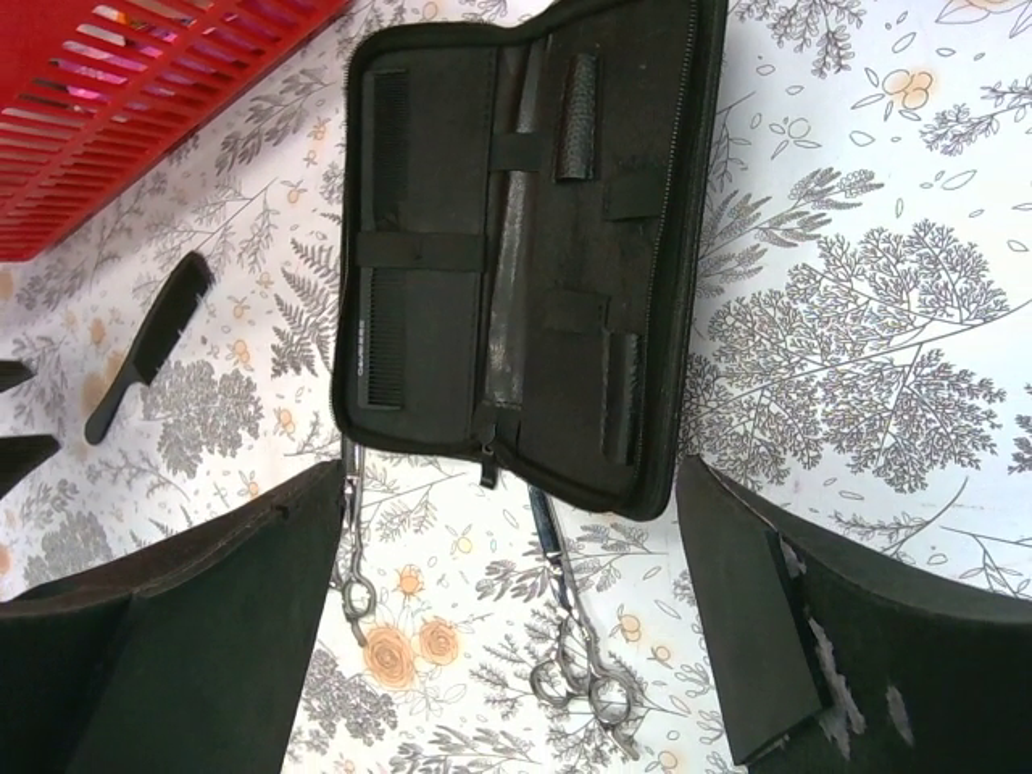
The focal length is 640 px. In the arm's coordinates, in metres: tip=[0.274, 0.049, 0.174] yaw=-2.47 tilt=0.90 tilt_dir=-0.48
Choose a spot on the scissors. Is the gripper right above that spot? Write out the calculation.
Scissors: pixel (610, 689)
Where the gripper would land: (649, 422)
Offset right in the image ≈ -0.033 m
Offset up in the image ≈ -0.144 m
Image right, in the arm's axes = (cos(yaw), sin(yaw)) = (cos(-2.47), sin(-2.47)) = (-0.783, -0.622)
Image up, in the arm's axes = (-sin(yaw), cos(yaw)) = (0.622, -0.783)
Move = offset right × image right + offset up × image up = -0.033 × (-0.783, -0.622) + (-0.144) × (0.622, -0.783) = (-0.064, 0.133) m
Target = tip + move = (0.274, 0.049) + (-0.064, 0.133) = (0.210, 0.182) m
Length of the move = √((-0.064)² + 0.133²) = 0.148 m
Lined up (within 0.02 m)? 0.148 ≥ 0.02, so no
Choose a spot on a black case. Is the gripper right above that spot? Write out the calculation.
Black case: pixel (524, 181)
Where the gripper would land: (649, 422)
Offset right in the image ≈ -0.074 m
Offset up in the image ≈ 0.110 m
Image right, in the arm's axes = (cos(yaw), sin(yaw)) = (cos(-2.47), sin(-2.47)) = (-0.783, -0.622)
Image up, in the arm's axes = (-sin(yaw), cos(yaw)) = (0.622, -0.783)
Move = offset right × image right + offset up × image up = -0.074 × (-0.783, -0.622) + 0.110 × (0.622, -0.783) = (0.126, -0.040) m
Target = tip + move = (0.274, 0.049) + (0.126, -0.040) = (0.400, 0.009) m
Length of the move = √(0.126² + (-0.040)²) = 0.132 m
Lined up (within 0.02 m)? 0.132 ≥ 0.02, so no
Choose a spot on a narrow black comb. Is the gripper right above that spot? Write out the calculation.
Narrow black comb: pixel (381, 302)
Where the gripper would land: (649, 422)
Offset right in the image ≈ -0.160 m
Offset up in the image ≈ 0.054 m
Image right, in the arm's axes = (cos(yaw), sin(yaw)) = (cos(-2.47), sin(-2.47)) = (-0.783, -0.622)
Image up, in the arm's axes = (-sin(yaw), cos(yaw)) = (0.622, -0.783)
Move = offset right × image right + offset up × image up = -0.160 × (-0.783, -0.622) + 0.054 × (0.622, -0.783) = (0.159, 0.057) m
Target = tip + move = (0.274, 0.049) + (0.159, 0.057) = (0.433, 0.106) m
Length of the move = √(0.159² + 0.057²) = 0.169 m
Lined up (within 0.02 m)? 0.169 ≥ 0.02, so no
